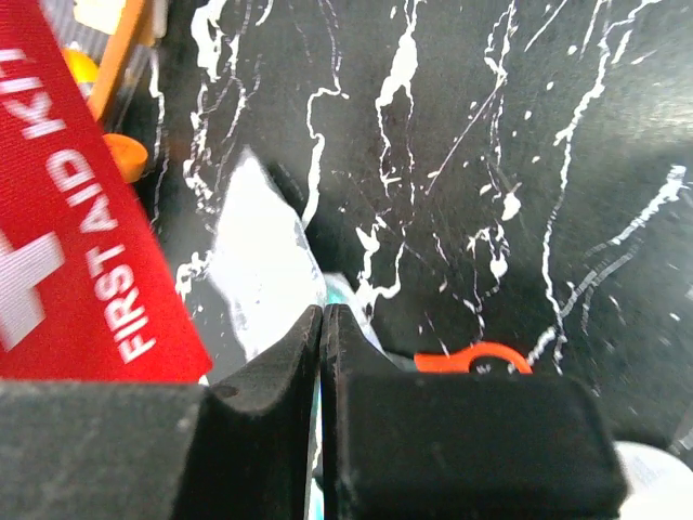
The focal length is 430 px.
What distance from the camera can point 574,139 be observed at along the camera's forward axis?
0.134m

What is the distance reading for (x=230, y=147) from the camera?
23.2 centimetres

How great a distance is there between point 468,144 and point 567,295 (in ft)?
0.207

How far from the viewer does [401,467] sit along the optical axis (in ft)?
0.102

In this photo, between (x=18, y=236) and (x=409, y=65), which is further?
(x=409, y=65)

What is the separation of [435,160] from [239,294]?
0.136 m

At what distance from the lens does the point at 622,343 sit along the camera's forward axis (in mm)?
135

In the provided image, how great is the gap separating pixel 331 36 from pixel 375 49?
0.024m

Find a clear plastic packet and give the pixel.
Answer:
(260, 271)

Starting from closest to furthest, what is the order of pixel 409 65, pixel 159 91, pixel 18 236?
pixel 18 236
pixel 409 65
pixel 159 91

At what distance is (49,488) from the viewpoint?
0.029 m

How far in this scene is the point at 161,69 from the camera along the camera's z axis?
25.9 centimetres

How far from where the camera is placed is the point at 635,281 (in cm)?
13.0

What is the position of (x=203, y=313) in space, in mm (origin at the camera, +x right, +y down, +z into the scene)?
(-93, 32, 273)

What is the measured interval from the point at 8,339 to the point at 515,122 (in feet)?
0.555

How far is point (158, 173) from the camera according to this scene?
0.914 feet

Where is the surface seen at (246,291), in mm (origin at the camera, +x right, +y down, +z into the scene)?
(-56, 16, 237)

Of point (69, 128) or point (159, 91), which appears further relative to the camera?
point (159, 91)
